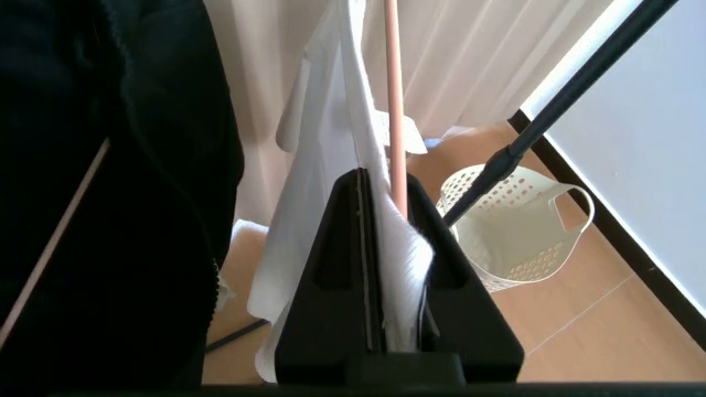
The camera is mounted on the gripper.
The camera is separated from point (644, 56) by 100 cm.
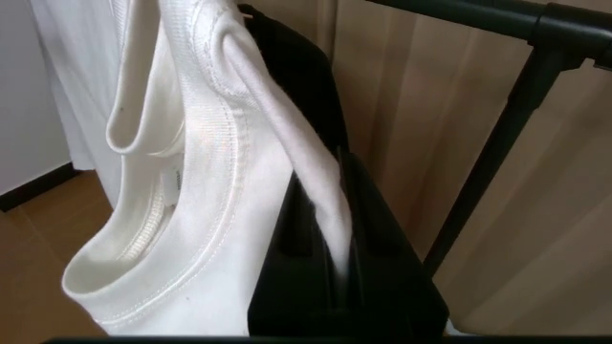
The camera is separated from point (456, 309) by 108 cm.
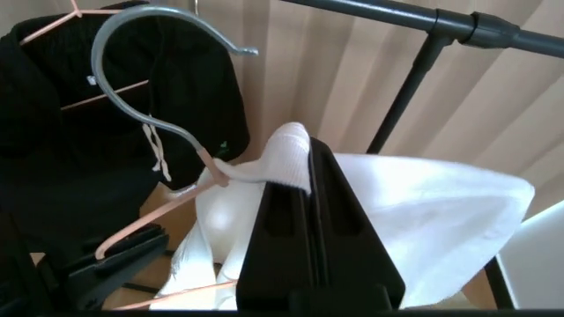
The camera is separated from point (77, 62) by 42 cm.
